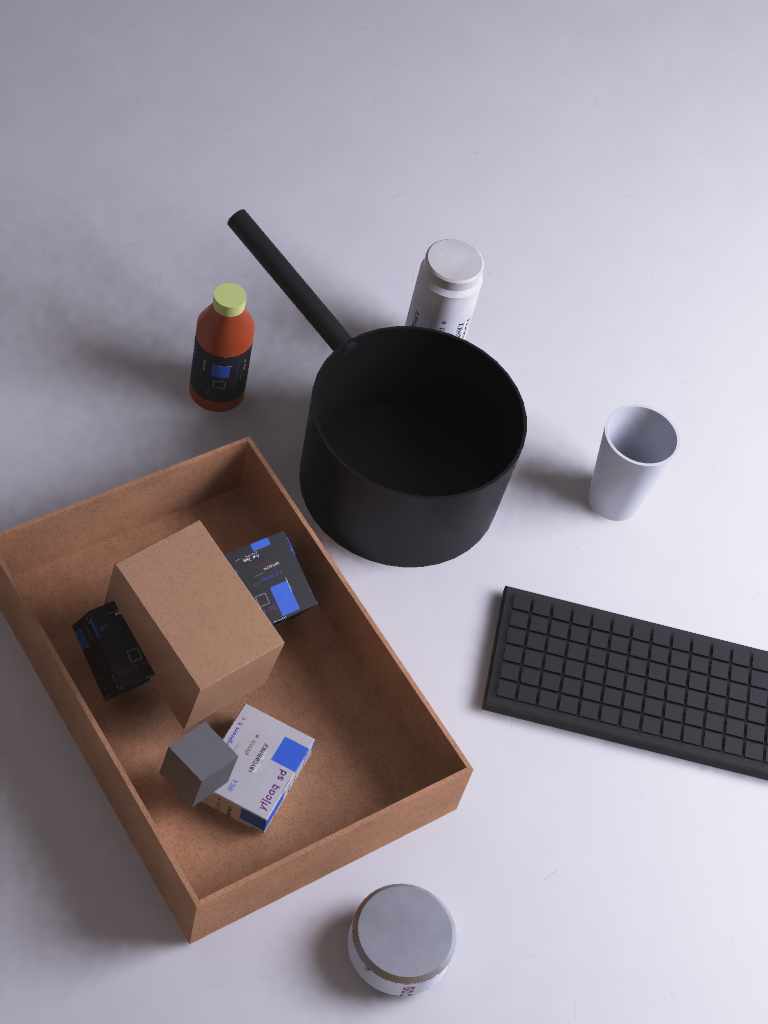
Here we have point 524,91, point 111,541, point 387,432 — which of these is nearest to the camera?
point 111,541

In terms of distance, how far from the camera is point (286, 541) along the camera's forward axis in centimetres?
163.0

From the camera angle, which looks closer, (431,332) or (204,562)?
(204,562)

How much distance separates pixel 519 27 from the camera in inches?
87.09

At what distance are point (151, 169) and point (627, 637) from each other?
2.369ft

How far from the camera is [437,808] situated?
1.576 metres

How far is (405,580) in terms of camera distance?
173.4cm

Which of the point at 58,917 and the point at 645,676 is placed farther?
the point at 645,676

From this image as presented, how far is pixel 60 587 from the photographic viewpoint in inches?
65.62

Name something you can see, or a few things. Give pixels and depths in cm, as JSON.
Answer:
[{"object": "box", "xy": [194, 623], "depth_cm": 151.2}, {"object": "bottle", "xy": [222, 350], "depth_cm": 173.7}]

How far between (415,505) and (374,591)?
0.109 meters

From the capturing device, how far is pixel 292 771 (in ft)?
5.145

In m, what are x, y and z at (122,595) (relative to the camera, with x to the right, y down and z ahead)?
(-0.215, 0.069, 1.539)

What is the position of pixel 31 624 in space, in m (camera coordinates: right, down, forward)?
(-0.296, 0.094, 1.569)

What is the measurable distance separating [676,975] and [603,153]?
3.175ft

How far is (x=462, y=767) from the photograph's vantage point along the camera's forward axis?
61.17 inches

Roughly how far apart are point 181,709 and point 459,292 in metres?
0.495

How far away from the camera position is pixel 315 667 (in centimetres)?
166.2
